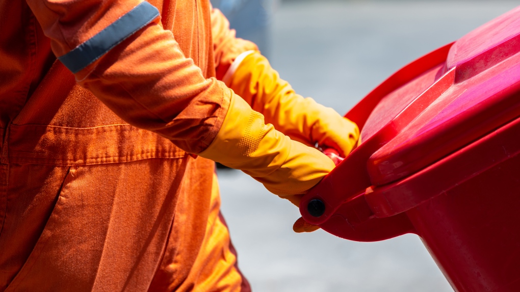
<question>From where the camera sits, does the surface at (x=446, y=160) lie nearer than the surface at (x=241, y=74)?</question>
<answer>yes</answer>
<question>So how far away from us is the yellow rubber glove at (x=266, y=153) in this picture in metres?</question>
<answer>1.62 m</answer>
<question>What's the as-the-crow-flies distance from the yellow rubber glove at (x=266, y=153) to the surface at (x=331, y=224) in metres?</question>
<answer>0.17 m</answer>
